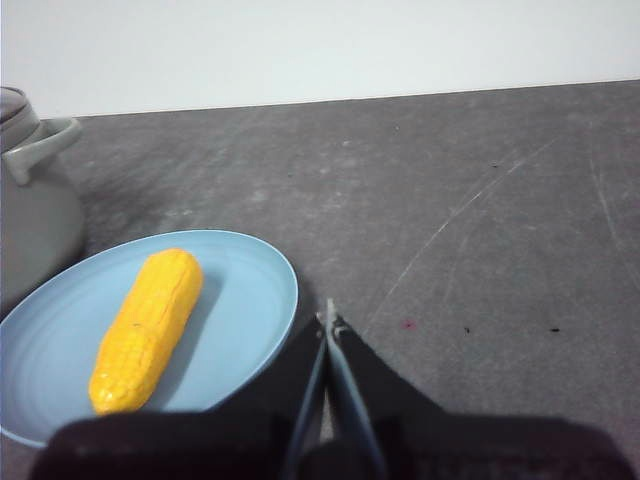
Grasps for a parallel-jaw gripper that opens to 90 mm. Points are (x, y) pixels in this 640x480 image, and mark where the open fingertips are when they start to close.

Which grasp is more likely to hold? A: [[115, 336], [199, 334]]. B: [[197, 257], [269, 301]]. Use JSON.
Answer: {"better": "A", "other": "misses"}

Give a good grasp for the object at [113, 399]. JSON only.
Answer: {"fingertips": [[98, 337], [219, 328]]}

